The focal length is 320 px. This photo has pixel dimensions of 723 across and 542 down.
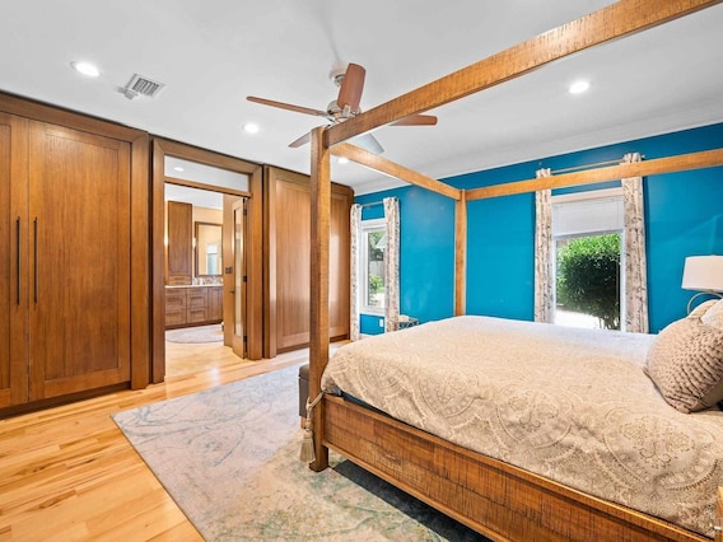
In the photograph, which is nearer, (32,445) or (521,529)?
(521,529)

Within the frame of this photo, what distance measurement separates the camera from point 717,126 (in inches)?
106

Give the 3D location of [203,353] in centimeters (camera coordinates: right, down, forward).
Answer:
(-234, 122, 485)

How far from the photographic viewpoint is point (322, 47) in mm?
2061

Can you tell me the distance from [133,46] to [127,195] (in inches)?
64.3

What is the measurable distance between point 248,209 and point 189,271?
149 inches

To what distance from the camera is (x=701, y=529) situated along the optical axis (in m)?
0.89

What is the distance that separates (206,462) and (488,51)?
3.20 meters

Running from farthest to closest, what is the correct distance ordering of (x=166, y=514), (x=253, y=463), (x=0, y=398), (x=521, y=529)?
1. (x=0, y=398)
2. (x=253, y=463)
3. (x=166, y=514)
4. (x=521, y=529)

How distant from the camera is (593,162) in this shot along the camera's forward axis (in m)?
3.25

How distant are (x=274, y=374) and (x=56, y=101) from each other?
3.24m

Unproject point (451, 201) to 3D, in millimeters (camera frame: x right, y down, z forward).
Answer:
(1222, -939, 4362)

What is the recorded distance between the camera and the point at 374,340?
6.52ft

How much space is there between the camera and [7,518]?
1.67 meters

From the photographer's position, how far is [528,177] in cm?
368

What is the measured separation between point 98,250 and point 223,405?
74.9 inches

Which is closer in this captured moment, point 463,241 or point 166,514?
point 166,514

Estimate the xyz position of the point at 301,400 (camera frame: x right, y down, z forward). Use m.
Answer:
(-0.45, 0.97, 2.45)

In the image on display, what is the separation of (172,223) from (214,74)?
560cm

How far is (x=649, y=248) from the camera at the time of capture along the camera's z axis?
9.69ft

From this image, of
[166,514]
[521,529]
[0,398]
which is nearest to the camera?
[521,529]

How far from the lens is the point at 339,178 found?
5.18 meters
